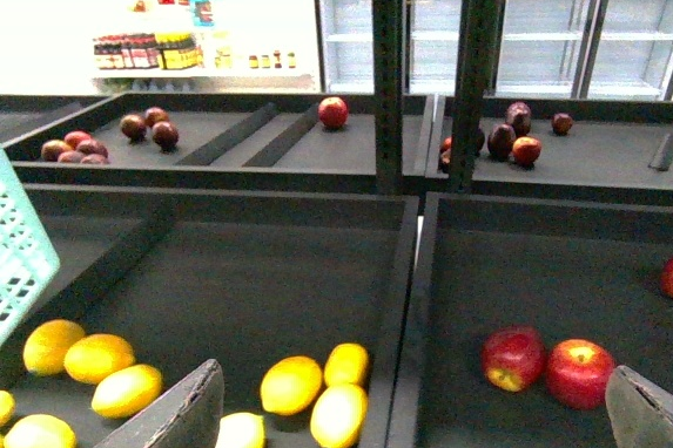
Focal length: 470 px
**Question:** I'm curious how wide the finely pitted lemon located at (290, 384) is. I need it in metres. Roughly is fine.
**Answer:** 0.07 m

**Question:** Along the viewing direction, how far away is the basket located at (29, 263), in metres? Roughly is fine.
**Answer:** 0.60 m

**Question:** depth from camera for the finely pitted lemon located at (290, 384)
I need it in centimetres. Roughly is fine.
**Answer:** 55 cm

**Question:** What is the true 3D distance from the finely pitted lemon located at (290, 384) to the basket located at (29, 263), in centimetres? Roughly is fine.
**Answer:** 38 cm

